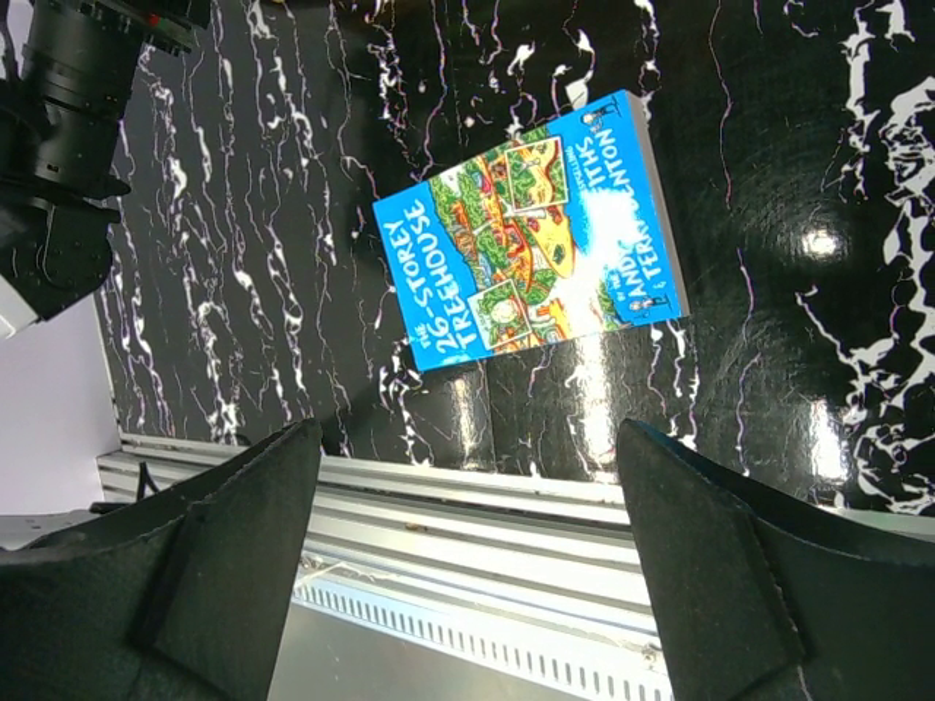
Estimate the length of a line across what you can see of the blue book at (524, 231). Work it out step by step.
True size ~ 12.7 cm
Edges: (505, 144), (550, 341)
Size in the image = sqrt((550 - 505)**2 + (341 - 144)**2) = 202 px
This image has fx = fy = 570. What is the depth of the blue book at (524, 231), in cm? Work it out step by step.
Depth = focal length * true size / size in the image = 570 * 12.7 / 202 = 35.8 cm
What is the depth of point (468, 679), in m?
0.490
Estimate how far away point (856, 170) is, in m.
0.283
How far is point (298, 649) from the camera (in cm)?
62.2
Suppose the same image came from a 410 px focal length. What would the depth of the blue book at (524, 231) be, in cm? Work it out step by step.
Depth = focal length * true size / size in the image = 410 * 12.7 / 202 = 25.8 cm
